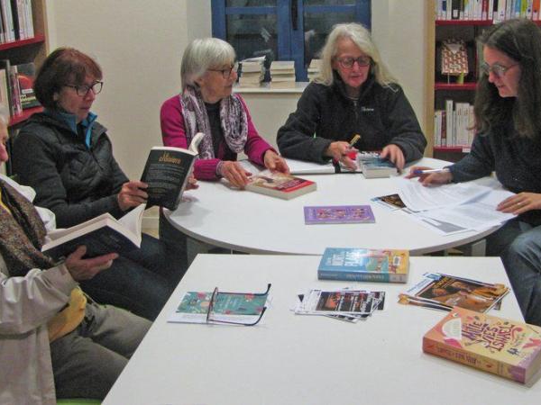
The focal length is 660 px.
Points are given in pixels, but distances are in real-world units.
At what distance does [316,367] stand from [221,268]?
1.76 feet

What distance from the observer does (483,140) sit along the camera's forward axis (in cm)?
254

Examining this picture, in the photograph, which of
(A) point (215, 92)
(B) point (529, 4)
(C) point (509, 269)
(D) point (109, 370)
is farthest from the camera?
(B) point (529, 4)

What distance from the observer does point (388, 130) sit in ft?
9.88

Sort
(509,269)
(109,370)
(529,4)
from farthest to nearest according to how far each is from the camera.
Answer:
(529,4)
(509,269)
(109,370)

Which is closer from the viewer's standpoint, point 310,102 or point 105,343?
point 105,343

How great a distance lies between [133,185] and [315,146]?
3.12ft

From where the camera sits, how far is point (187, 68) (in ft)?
9.16

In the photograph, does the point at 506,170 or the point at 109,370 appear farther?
the point at 506,170

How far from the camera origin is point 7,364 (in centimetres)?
148

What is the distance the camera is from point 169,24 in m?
3.92

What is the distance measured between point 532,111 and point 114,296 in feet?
4.96

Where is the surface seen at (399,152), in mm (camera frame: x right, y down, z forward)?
(525, -203, 2679)

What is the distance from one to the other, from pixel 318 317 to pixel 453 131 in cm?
286

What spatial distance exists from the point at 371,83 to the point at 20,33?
5.91 feet

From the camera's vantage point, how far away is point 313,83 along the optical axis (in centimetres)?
308

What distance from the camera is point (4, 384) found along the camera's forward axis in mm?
1481

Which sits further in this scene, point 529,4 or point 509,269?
point 529,4

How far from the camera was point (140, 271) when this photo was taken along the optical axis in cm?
219

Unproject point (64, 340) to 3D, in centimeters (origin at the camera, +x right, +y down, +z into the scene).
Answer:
(-50, 34, 161)

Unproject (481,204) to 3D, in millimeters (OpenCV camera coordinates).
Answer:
(708, 8, 2222)

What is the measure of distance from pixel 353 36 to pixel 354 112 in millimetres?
338

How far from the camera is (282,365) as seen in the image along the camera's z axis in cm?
125
